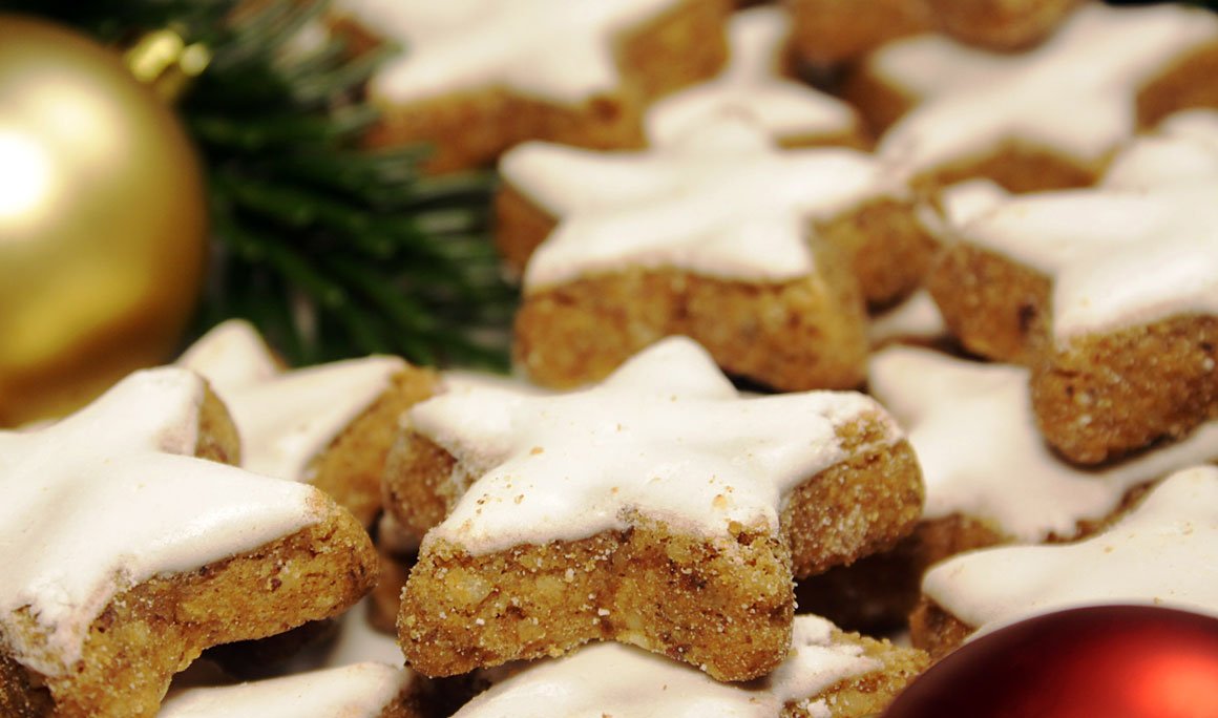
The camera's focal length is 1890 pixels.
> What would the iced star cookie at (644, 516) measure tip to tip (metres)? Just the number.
0.044
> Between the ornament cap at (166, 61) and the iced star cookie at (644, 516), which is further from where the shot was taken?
ornament cap
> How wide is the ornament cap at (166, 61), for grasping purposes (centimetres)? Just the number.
1.0
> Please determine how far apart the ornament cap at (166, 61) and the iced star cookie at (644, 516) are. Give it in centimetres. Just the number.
10.2
